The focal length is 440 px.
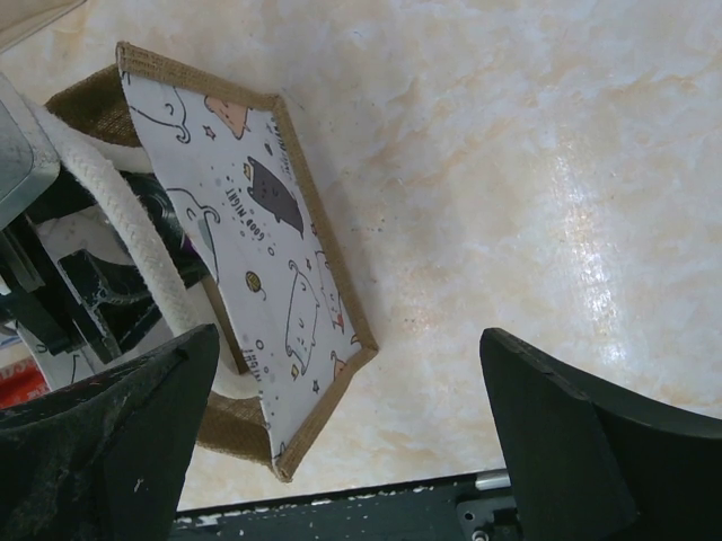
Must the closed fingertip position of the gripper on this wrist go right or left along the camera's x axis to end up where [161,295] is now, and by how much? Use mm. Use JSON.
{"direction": "left", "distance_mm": 76}

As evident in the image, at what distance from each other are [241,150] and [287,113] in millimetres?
85

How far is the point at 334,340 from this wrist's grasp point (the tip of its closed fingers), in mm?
155

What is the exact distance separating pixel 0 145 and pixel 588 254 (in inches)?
12.70

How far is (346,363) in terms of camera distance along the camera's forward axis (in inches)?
12.29

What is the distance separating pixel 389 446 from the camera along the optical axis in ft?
1.246

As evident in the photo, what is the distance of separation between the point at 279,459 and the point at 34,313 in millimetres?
126

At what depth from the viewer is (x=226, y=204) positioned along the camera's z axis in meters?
0.233

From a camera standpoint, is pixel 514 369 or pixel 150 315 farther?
pixel 150 315

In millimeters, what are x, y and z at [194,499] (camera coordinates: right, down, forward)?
(-169, 230, 446)

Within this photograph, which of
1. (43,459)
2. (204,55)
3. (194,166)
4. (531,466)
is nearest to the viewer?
(43,459)

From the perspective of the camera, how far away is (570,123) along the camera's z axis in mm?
295

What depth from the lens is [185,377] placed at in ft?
0.392

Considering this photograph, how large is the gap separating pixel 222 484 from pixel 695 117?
490mm

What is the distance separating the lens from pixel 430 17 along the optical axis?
0.302 m

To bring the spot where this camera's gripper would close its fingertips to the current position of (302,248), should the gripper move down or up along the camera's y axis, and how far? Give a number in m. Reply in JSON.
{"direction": "up", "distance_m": 0.037}

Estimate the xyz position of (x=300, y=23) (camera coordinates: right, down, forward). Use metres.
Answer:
(-0.044, -0.185, 0.322)

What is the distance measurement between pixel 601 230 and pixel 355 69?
209 mm

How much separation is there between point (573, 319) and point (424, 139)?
6.72 inches

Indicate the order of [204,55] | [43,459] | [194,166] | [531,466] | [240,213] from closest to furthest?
[43,459] → [531,466] → [194,166] → [240,213] → [204,55]

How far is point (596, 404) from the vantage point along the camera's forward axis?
83 mm

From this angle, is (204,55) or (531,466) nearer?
(531,466)

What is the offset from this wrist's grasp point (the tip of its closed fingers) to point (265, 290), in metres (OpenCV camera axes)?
(-0.047, -0.012, 0.089)

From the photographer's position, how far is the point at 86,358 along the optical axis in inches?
10.12

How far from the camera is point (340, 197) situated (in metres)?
0.343

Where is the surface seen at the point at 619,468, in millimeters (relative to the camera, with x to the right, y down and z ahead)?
(43, 32, 73)
